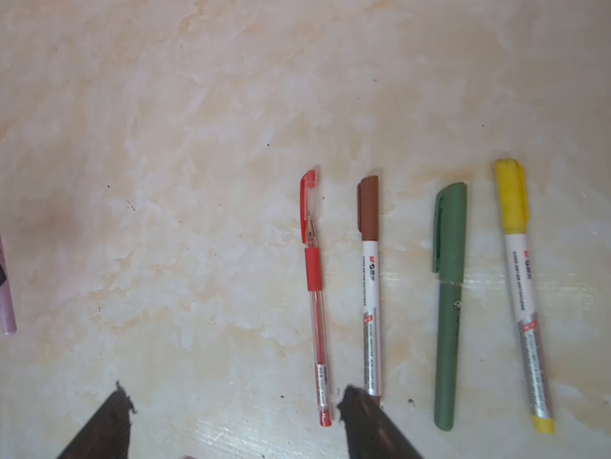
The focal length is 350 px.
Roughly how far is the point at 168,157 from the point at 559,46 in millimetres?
294

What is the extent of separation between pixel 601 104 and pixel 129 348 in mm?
381

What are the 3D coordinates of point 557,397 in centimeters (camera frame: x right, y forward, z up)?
(13.4, 22.8, -8.6)

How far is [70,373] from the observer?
0.323 meters

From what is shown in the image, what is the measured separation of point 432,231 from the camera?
0.250 meters

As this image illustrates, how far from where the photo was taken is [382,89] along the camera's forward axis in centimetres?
26.5

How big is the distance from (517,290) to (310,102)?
179 mm

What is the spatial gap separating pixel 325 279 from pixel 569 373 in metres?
0.139

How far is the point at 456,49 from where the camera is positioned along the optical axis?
0.837ft

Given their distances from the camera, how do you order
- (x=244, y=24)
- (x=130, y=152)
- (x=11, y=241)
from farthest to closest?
(x=11, y=241) → (x=130, y=152) → (x=244, y=24)

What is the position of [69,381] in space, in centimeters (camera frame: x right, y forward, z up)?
(-24.2, 32.2, -14.6)

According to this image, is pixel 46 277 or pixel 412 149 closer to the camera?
pixel 412 149

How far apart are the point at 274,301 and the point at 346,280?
56 millimetres

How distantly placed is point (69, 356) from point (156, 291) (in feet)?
0.424

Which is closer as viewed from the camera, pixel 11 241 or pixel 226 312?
pixel 226 312

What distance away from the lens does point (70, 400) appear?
0.320 meters

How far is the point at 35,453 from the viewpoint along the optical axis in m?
0.327

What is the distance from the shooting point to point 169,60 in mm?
322

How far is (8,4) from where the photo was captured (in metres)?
0.410

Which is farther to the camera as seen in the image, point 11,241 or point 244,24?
point 11,241

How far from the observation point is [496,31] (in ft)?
0.819

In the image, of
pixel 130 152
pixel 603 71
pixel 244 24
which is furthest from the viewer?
pixel 130 152

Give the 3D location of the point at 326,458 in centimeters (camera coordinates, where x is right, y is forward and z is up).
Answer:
(1.1, 25.6, -14.7)
